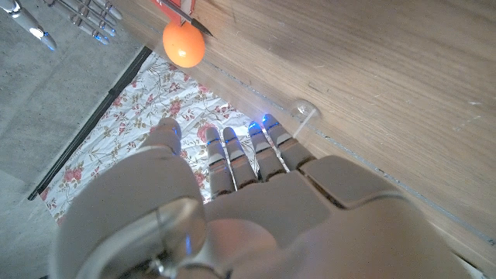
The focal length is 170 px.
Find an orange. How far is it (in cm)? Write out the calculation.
Location: (183, 38)
Endpoints: (164, 45), (204, 43)
Apparent span = √((204 − 164)² + (45 − 43)²) = 40 px
Actual span ≈ 7.1 cm
Distance from the camera = focal length × actual span ÷ apparent span = 170 × 7.1 ÷ 40 = 30.2 cm
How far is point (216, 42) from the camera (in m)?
0.327
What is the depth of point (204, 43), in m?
0.366
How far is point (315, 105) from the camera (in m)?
0.288
